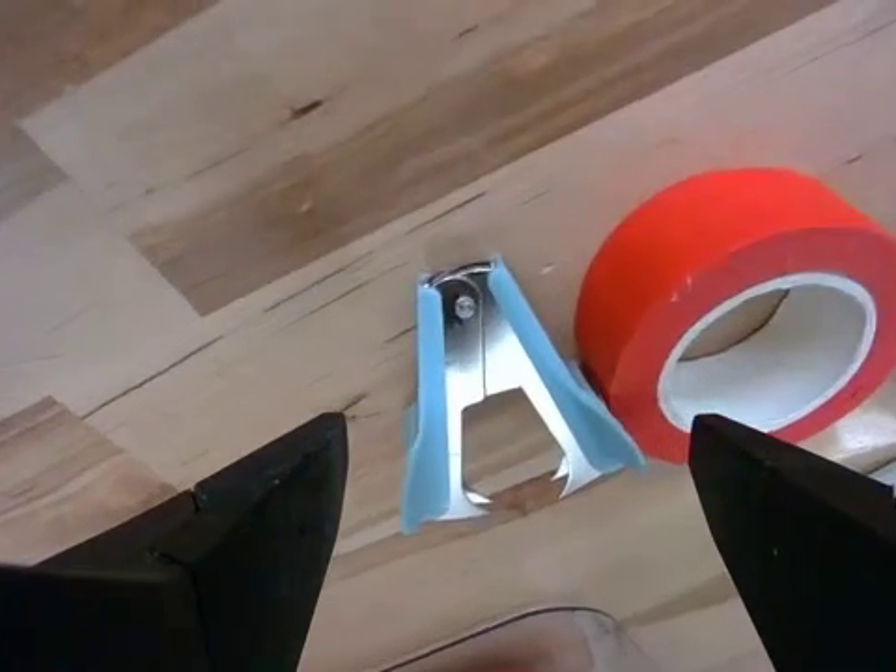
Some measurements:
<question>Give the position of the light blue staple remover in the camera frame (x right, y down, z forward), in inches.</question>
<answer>(0.2, 0.1, 5.0)</answer>
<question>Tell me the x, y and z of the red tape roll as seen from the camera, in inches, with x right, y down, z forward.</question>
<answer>(1.9, -0.7, 4.1)</answer>
